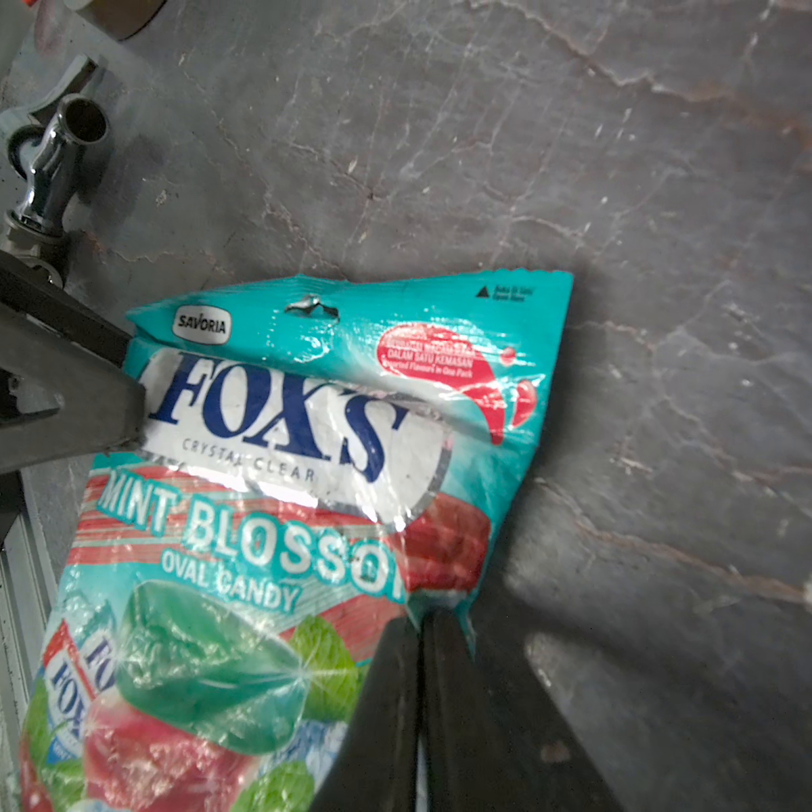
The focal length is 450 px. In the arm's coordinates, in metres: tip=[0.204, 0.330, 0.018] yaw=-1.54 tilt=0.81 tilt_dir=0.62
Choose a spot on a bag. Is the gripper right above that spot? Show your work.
Bag: pixel (303, 511)
Where the gripper would land: (449, 637)
Offset right in the picture: about -0.022 m
Offset up in the picture: about 0.027 m
Picture right, in the arm's axes = (cos(yaw), sin(yaw)) = (cos(-1.54), sin(-1.54)) = (0.031, -1.000)
Picture up, in the arm's axes = (-sin(yaw), cos(yaw)) = (1.000, 0.031)
Move = offset right * picture right + offset up * picture up = -0.022 * (0.031, -1.000) + 0.027 * (1.000, 0.031) = (0.026, 0.023) m
Goal = tip + move = (0.204, 0.330) + (0.026, 0.023) = (0.230, 0.353) m
Distance to move = sqrt(0.026^2 + 0.023^2) = 0.035 m
Lined up (within 0.02 m)? 0.035 >= 0.02, so no
